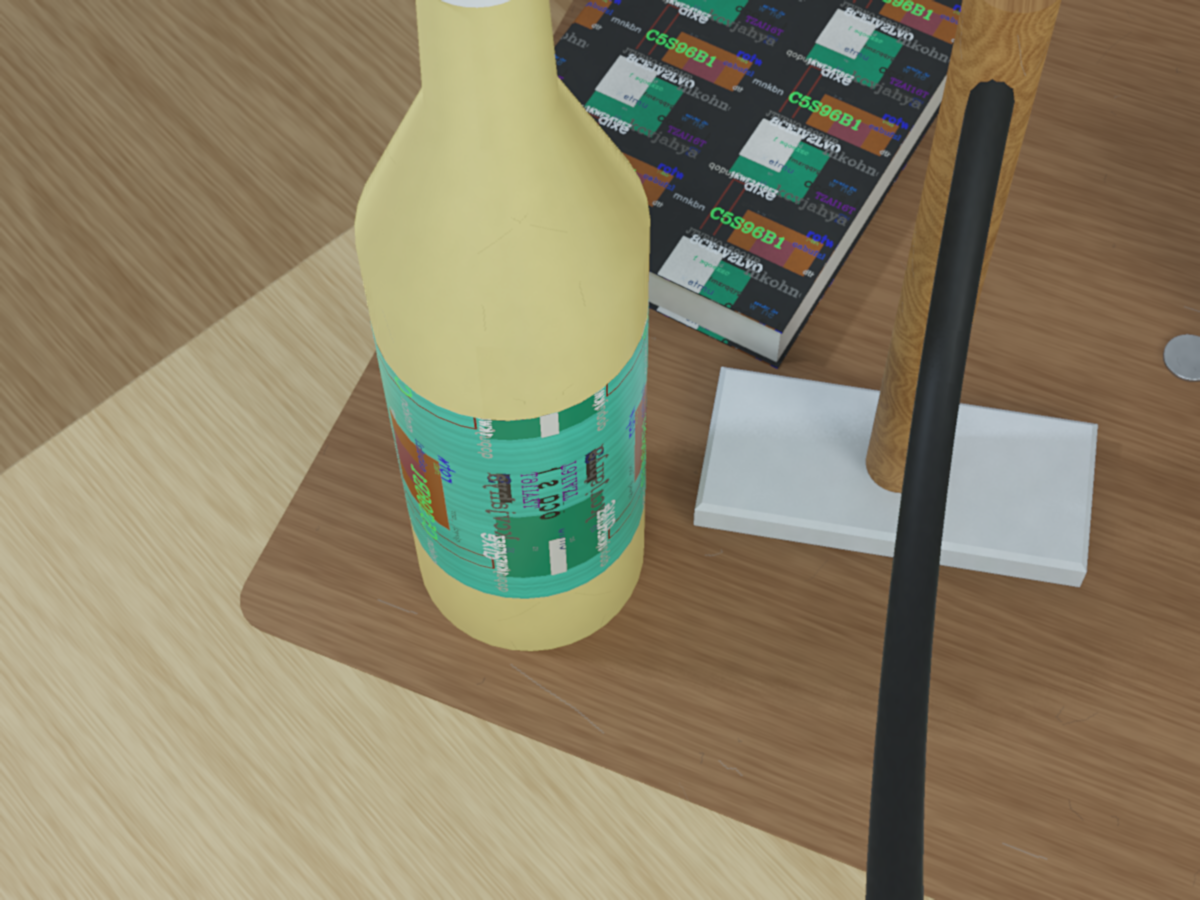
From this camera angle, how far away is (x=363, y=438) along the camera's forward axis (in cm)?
70.5

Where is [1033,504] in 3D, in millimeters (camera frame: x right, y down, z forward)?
(144, 18, 673)

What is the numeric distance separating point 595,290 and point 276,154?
122.0 cm

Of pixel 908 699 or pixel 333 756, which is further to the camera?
pixel 333 756

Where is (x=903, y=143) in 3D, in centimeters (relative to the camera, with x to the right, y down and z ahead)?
(11.2, -11.3, 74.6)

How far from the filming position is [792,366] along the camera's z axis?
0.718m

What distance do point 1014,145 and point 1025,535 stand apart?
0.187m

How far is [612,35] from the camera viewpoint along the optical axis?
2.501ft

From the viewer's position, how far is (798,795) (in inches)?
25.18

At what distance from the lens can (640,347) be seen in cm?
54.9

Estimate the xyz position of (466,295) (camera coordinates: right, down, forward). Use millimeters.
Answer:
(-33, -38, 495)

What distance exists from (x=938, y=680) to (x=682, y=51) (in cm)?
25.8

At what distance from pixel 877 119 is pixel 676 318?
0.346ft

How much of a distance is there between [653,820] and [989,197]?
23.4 cm

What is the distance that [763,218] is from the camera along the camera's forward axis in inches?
28.35

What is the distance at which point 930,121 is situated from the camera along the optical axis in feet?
2.525

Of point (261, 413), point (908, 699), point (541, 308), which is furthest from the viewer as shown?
point (261, 413)

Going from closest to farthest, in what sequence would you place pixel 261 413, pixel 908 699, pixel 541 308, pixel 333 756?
pixel 908 699 → pixel 541 308 → pixel 333 756 → pixel 261 413

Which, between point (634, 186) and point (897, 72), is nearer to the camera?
point (634, 186)

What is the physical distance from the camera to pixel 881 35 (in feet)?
2.496

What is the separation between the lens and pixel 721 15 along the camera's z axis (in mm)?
766

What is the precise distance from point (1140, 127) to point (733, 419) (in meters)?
0.210

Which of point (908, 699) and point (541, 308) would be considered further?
point (541, 308)
